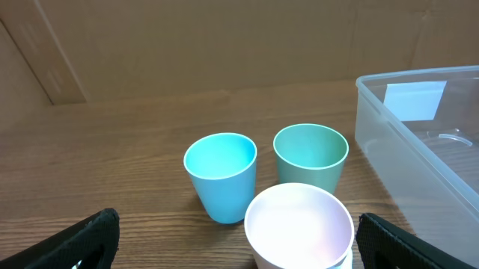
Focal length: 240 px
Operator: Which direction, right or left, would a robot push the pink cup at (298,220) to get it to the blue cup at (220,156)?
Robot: left
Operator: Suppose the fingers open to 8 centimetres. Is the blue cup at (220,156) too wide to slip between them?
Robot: no
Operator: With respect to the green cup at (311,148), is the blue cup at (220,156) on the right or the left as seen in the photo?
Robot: left
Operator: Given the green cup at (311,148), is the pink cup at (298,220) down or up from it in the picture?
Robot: down
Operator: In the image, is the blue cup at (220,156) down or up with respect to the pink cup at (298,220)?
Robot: up
